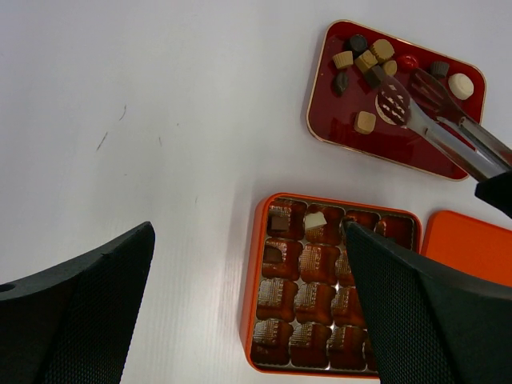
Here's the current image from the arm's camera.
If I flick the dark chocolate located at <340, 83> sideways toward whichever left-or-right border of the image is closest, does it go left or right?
right
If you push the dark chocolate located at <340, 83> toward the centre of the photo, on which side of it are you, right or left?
right
